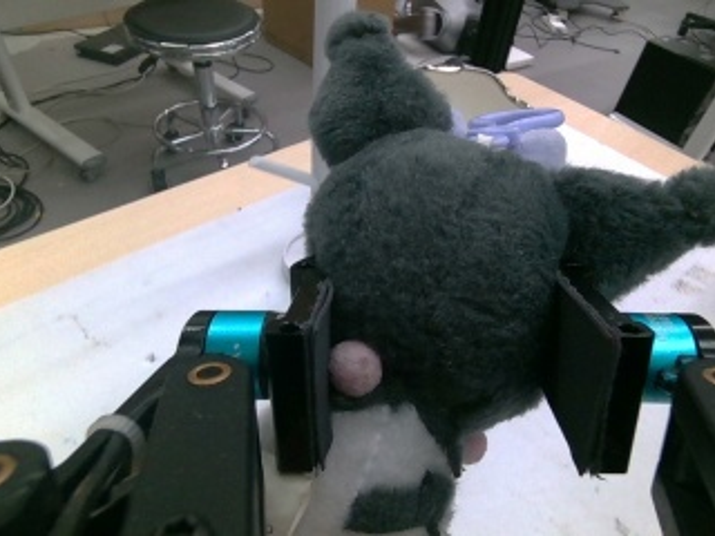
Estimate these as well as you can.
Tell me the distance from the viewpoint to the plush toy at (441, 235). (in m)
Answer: around 0.079 m
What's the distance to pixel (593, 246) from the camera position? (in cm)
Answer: around 8.7 cm
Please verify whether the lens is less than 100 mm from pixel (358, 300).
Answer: yes
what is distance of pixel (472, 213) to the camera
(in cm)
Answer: around 7.8 cm
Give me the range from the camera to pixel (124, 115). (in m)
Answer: around 1.692 m
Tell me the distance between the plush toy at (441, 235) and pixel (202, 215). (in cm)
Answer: around 36.7 cm
